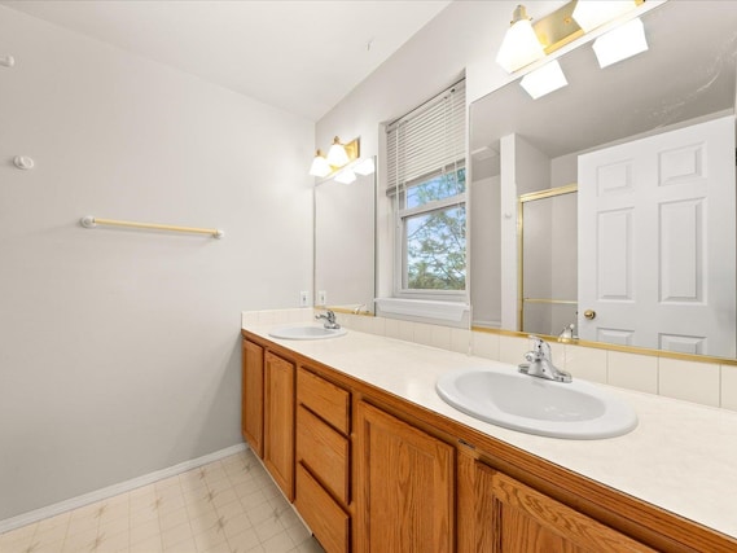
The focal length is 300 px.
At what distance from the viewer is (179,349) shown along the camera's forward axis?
6.04 ft

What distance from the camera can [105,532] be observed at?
4.55 feet

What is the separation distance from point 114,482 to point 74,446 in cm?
30

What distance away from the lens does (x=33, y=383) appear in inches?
57.0

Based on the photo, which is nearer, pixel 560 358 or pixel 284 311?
pixel 560 358

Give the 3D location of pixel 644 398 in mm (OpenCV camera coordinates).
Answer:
(756, 333, 835)

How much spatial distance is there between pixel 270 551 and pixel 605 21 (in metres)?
2.35

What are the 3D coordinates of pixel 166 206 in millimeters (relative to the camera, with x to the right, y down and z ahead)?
(-1227, -426, 1809)

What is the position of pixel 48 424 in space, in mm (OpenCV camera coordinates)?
(-1596, 734, 1482)

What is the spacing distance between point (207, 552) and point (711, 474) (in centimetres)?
171

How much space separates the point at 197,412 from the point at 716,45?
8.89 ft

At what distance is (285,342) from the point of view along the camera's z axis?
156 cm

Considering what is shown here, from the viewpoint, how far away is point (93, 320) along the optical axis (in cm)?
159

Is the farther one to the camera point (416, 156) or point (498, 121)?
point (416, 156)

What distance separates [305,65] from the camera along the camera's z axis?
6.03 ft

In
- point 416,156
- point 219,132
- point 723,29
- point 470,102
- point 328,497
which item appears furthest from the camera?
point 219,132

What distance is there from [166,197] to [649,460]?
2287 millimetres

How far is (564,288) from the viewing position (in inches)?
41.3

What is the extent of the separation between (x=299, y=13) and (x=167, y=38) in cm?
76

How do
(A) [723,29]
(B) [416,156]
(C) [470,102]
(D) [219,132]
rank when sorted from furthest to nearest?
1. (D) [219,132]
2. (B) [416,156]
3. (C) [470,102]
4. (A) [723,29]

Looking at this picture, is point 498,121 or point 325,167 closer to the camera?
point 498,121

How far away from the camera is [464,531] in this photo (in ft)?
2.27

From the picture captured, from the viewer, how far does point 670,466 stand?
521 millimetres
